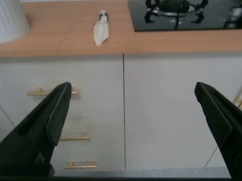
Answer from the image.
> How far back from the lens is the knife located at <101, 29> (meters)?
0.428
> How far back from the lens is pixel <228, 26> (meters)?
0.437
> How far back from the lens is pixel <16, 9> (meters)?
0.416
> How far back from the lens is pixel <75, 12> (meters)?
0.609
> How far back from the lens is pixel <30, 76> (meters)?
0.421
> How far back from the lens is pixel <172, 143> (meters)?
0.692
